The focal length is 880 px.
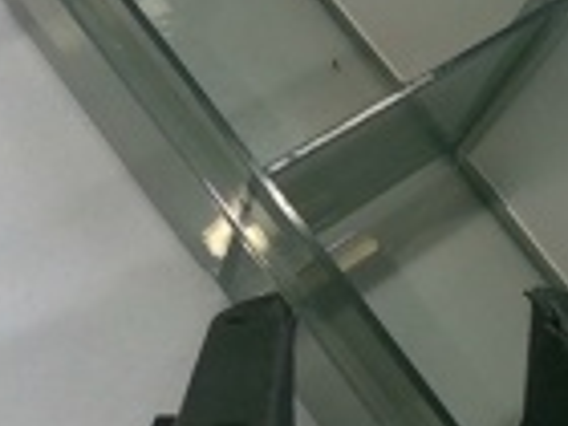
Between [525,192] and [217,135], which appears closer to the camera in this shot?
[217,135]

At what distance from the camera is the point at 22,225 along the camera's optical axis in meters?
0.131

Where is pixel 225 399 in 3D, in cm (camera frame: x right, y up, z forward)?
(-0.5, -1.6, 7.2)

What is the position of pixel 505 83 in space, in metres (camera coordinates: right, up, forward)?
(0.032, 0.018, 0.126)

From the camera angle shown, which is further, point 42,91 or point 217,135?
point 42,91

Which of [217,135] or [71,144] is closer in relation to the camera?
[217,135]

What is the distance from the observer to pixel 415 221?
0.463 ft

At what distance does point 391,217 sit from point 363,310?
2.45 inches

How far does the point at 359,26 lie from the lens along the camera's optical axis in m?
0.153

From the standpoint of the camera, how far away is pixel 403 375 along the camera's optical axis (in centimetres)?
8.1

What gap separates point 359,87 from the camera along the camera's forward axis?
0.151 m

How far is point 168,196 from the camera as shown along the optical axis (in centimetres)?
12.9

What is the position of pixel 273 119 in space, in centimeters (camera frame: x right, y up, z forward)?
(-0.1, 1.5, 14.5)

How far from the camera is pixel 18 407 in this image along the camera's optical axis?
4.72 inches

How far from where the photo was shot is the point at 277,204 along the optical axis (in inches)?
3.32

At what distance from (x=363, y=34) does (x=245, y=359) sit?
87 mm

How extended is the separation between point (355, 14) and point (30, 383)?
8.0cm

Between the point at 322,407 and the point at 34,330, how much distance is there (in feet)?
0.140

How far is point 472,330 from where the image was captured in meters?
0.135

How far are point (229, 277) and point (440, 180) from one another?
4.1 centimetres
